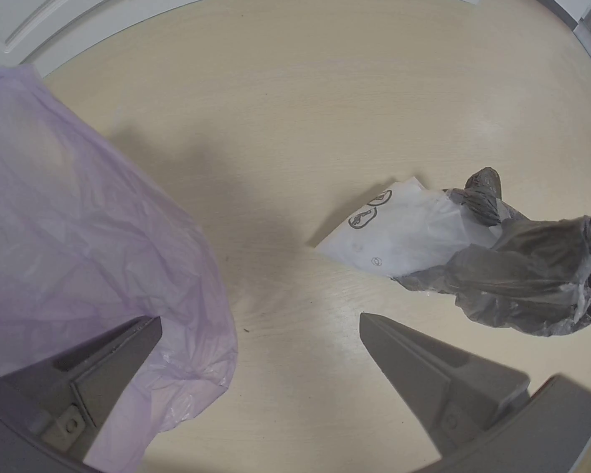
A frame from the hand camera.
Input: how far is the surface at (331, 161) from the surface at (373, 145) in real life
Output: Around 2.1 inches.
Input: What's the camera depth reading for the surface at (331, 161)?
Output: It's 8.6 inches away.
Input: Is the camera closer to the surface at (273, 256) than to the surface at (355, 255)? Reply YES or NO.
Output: NO
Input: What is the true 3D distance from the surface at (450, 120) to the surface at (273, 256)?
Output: About 10.9 inches, straight-line.
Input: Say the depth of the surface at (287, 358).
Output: Close to 7.9 inches.
